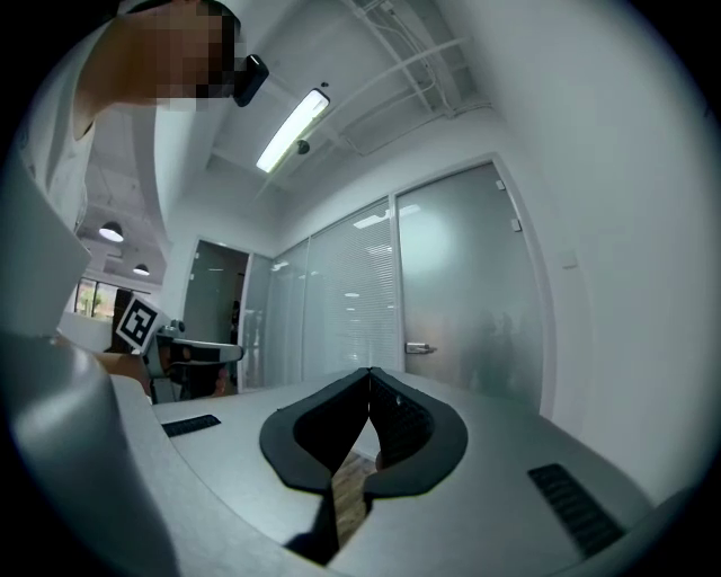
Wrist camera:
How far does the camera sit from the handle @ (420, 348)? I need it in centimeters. Roughly 102.9 cm
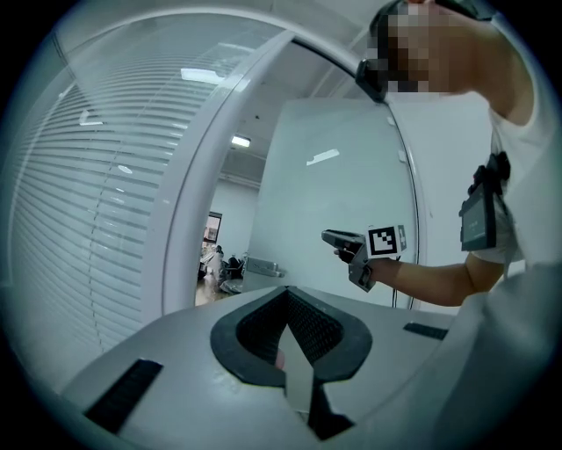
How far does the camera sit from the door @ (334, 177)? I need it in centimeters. Roughly 64.8 cm
